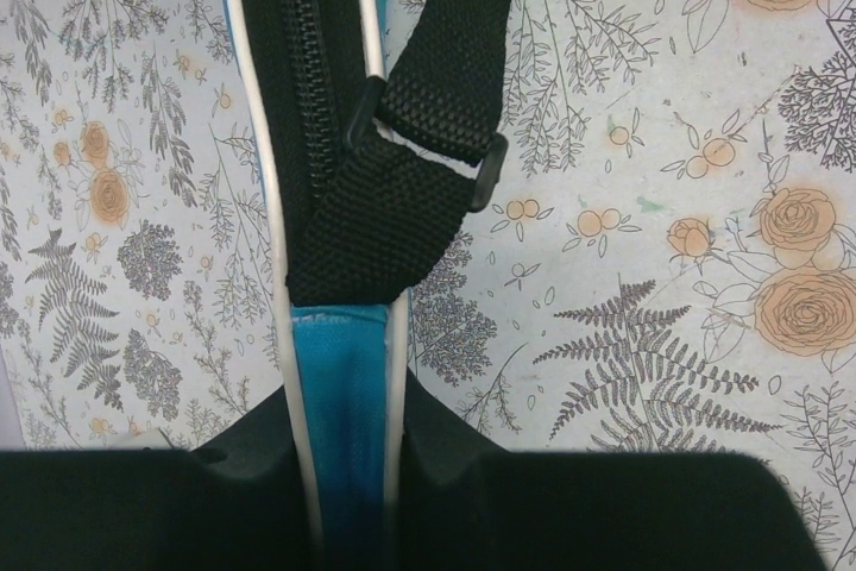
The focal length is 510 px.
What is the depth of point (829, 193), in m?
0.214
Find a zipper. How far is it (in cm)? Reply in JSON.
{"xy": [319, 155], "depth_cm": 8.6}
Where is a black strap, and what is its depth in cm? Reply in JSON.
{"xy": [395, 202], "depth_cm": 8.6}
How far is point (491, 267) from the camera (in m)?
0.276
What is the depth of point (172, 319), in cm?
37.6
